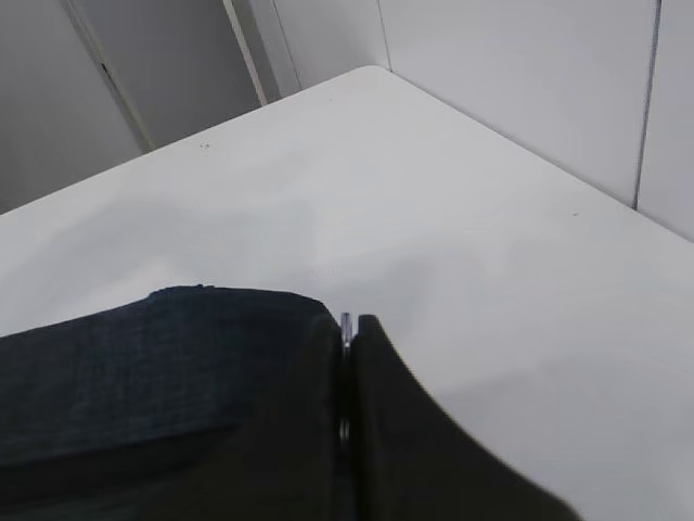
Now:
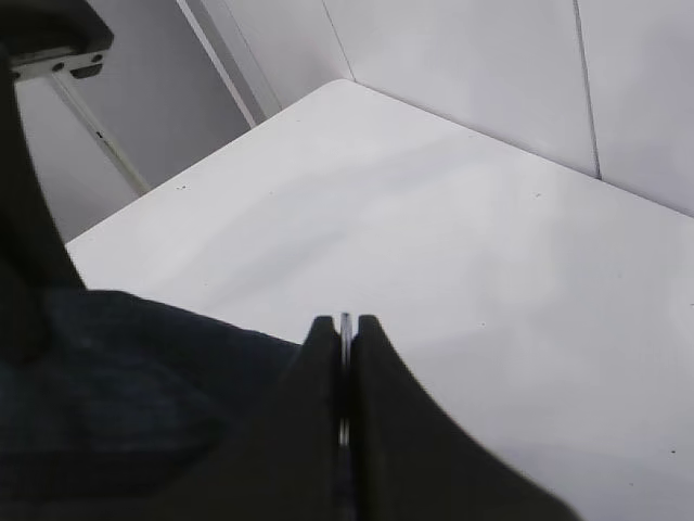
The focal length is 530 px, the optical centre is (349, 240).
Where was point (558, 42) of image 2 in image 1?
[627, 70]
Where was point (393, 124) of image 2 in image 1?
[427, 119]
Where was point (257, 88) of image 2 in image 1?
[276, 59]
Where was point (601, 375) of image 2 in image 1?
[628, 393]
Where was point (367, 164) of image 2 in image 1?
[399, 155]
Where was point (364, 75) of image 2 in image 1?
[402, 66]
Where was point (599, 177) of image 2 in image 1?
[633, 206]
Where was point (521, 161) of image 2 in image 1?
[557, 177]
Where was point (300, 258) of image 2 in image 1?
[327, 237]
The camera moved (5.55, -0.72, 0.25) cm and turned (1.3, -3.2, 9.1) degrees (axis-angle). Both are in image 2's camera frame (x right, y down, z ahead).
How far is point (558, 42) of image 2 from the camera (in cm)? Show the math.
Same point in image 1: (627, 70)
Lens distortion: small
Corrected for the turn = (627, 70) rotated by (-1.3, 3.2, -9.1) degrees = (633, 33)
Disparity in x = 633 − 558 = 75 px
Pixels from centre = 633 − 349 = 284 px
Depth = (focal length × move right − pixels from centre × move ahead) / disparity = (530 × 5.55 − 284 × 0.25) / 75 = (2941.5 − 71) / 75 = 2870.5 / 75 = 38.3 cm
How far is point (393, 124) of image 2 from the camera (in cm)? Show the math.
Same point in image 1: (427, 119)
Lens distortion: small
Corrected for the turn = (427, 119) rotated by (-1.3, 3.2, -9.1) degrees = (438, 117)
Disparity in x = 438 − 393 = 45 px
Pixels from centre = 438 − 349 = 89 px
Depth = (focal length × move right − pixels from centre × move ahead) / disparity = (530 × 5.55 − 89 × 0.25) / 45 = (2941.5 − 22.25) / 45 = 2919.25 / 45 = 64.9 cm
